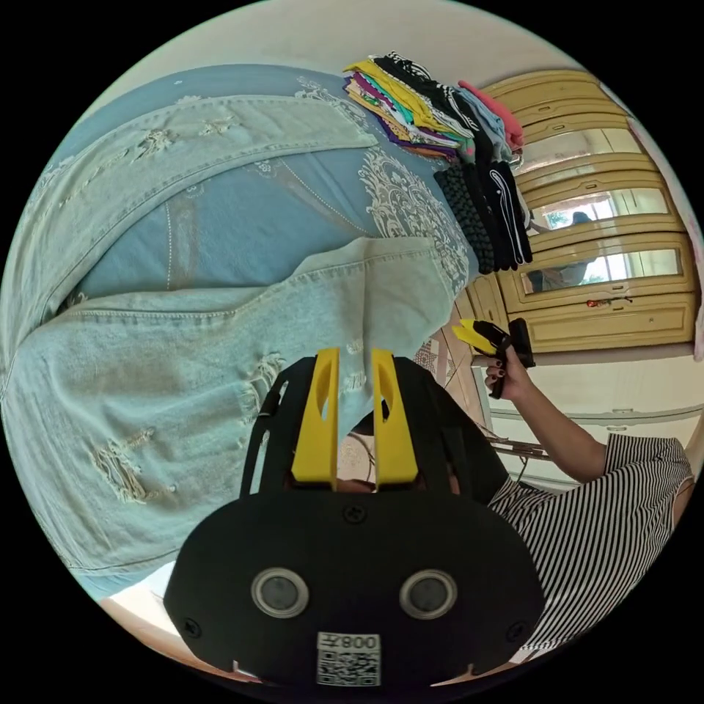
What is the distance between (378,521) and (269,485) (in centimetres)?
3.7

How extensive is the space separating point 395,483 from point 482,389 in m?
2.228

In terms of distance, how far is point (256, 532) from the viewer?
40 mm

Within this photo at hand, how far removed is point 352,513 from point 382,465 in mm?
22

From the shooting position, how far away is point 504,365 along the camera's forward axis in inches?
13.17

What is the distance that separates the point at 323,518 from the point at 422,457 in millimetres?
41

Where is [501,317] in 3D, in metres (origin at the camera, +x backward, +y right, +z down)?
(-1.535, 1.288, -0.364)

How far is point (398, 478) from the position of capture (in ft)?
0.207

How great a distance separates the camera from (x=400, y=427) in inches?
3.11

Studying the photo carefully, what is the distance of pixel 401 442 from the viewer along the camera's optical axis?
0.074 metres

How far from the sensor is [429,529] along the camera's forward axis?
0.139 ft

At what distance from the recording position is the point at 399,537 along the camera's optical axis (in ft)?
0.136

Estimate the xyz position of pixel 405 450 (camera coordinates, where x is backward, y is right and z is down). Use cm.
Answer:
(-7.1, 1.9, 3.4)

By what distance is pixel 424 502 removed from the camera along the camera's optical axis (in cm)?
4.9

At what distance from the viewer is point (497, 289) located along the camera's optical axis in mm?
1442

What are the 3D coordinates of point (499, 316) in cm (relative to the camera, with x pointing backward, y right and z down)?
(-154.2, 126.9, -37.7)

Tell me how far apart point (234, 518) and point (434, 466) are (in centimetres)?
6.8
